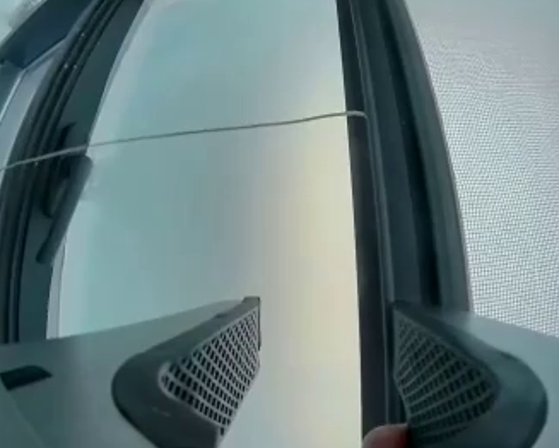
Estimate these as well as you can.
> how far between pixel (x=322, y=91) and pixel (x=329, y=228)
Report lengths in inches. Roughly is fine. Digits only.
5
> how far between pixel (x=98, y=112) and pixel (x=484, y=89)
Report lengths in inches. Roughly is fine. Digits only.
19
> how far between pixel (x=110, y=300) and pixel (x=311, y=200)
Report lengths in inches. Roughly is fine. Digits only.
9
> How far off is pixel (x=329, y=228) from whoever took this picture, in inches? Roughly is fine. Digits only.
8
> What is the depth value of pixel (x=484, y=89), in inches? Roughly is fine. Digits only.
6
> I need to know if pixel (x=322, y=91) is closer than 20 in to the camera. (yes/no)
yes
> Camera-wise, pixel (x=98, y=112) or pixel (x=549, y=86), which is closer?
pixel (x=549, y=86)
> How far away from the viewer does pixel (x=311, y=200) sit, in inches? Roughly is fine. Digits only.
8
